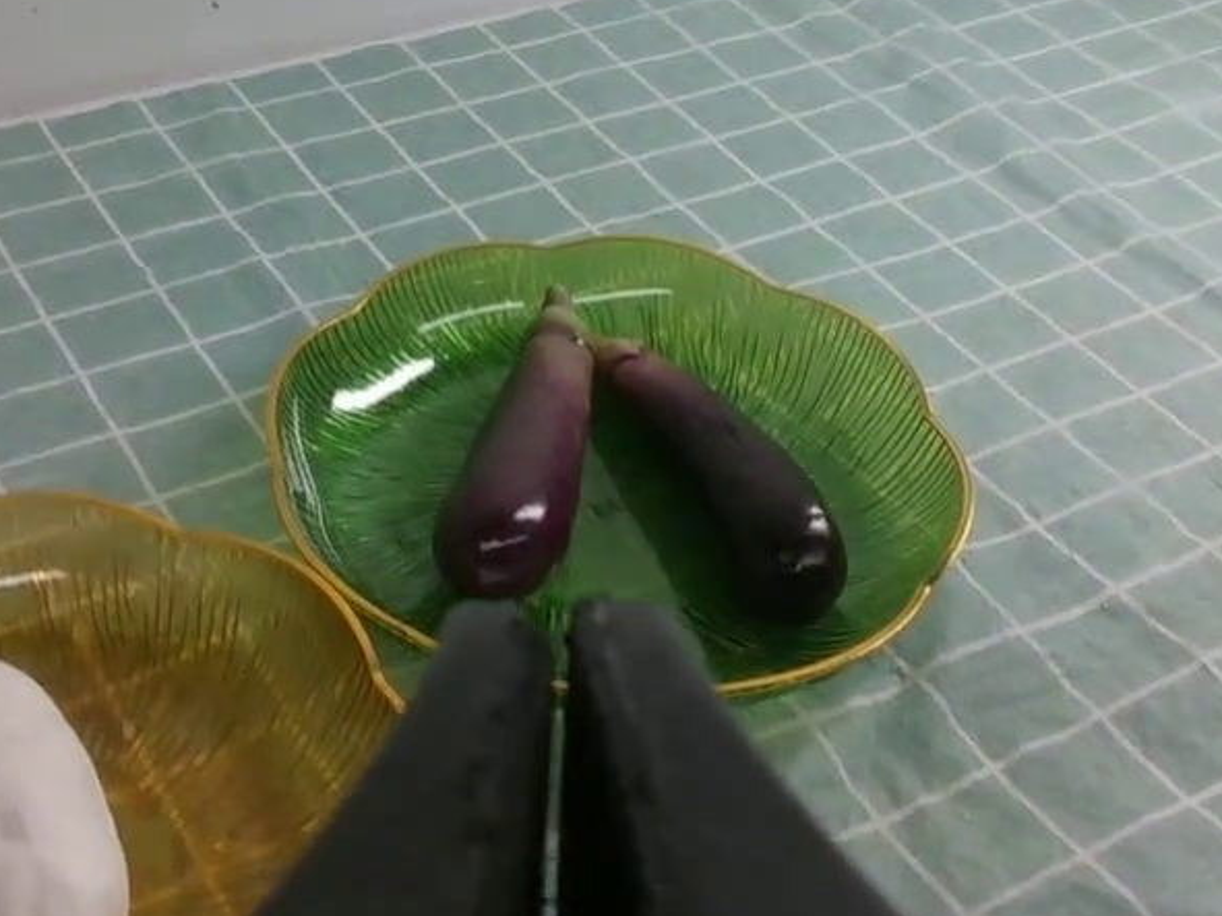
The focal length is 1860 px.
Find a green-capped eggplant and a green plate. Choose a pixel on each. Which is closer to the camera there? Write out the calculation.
Green-capped eggplant: pixel (503, 526), depth ~ 61.1 cm
Green plate: pixel (383, 387), depth ~ 70.2 cm
Depths: 61.1 < 70.2
Closer: green-capped eggplant
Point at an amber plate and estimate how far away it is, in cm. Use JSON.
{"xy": [180, 635], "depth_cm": 60.6}
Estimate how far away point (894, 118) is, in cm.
92.7
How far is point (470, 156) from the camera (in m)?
0.875
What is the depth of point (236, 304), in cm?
76.9
